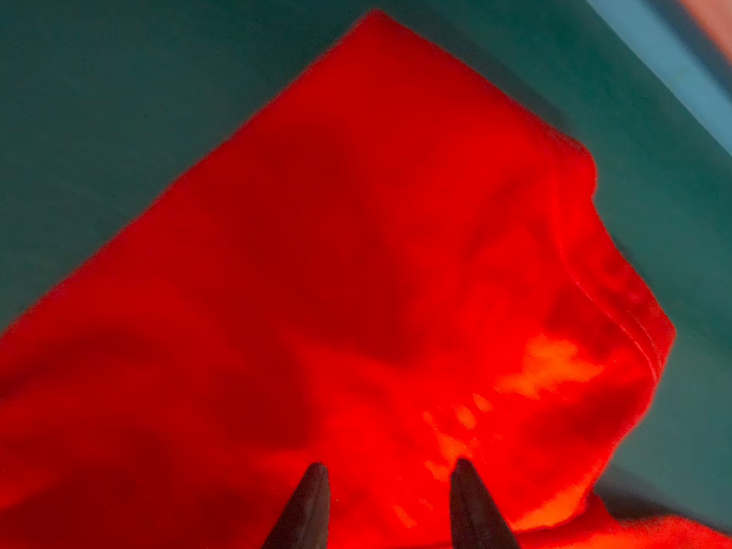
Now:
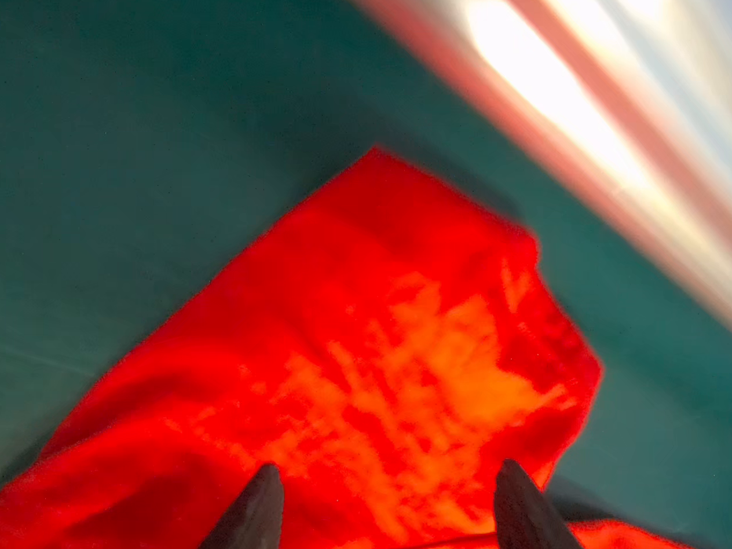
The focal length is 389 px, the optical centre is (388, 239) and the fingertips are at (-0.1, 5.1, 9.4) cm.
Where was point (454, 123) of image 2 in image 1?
out of view
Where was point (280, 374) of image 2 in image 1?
[248, 328]
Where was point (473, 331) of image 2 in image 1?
[508, 280]
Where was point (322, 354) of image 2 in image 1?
[306, 304]
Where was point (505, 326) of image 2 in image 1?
[550, 274]
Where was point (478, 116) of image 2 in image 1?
out of view
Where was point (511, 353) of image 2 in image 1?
[557, 310]
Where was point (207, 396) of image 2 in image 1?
[149, 355]
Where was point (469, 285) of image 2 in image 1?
[504, 218]
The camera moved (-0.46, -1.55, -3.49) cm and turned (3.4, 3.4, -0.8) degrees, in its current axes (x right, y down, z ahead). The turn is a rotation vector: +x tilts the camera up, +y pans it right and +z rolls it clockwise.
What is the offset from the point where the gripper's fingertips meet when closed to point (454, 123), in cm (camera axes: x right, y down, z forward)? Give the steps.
In image 1: out of view, so can't triangulate
Depth by eye ≈ 15.6 cm
Right of the camera ≈ 2.7 cm
Down from the camera ≈ -4.3 cm
From the fingertips = (right, down, depth) − fingertips = (2.7, -4.3, 15.6) − (-0.1, 5.1, 9.4) = (2.8, -9.4, 6.2) cm
Would the fingertips close on that exact spot? no
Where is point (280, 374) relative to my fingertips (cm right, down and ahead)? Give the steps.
In image 1: (248, 328)
Lens distortion: small
With the camera's turn undone = (248, 328) rotated by (-3.4, -3.4, 0.8) degrees = (217, 353)
Shift in x = 217 − 280 = -63 px
Pixels from centre = 217 − 388 = -171 px
Depth = (focal length × move right − pixels from centre × move ahead) ÷ shift = (389 × (-0.46) − (-171) × (-3.49)) ÷ (-63) = (-178.94 − 596.79) ÷ (-63) = -775.73 ÷ (-63) = 12.3 cm
Right of the camera ≈ -3.4 cm
Down from the camera ≈ 4.0 cm
From the fingertips = (right, down, depth) − fingertips = (-3.4, 4.0, 12.3) − (-0.1, 5.1, 9.4) = (-3.3, -1.1, 2.9) cm
Would the fingertips close on that exact spot? no
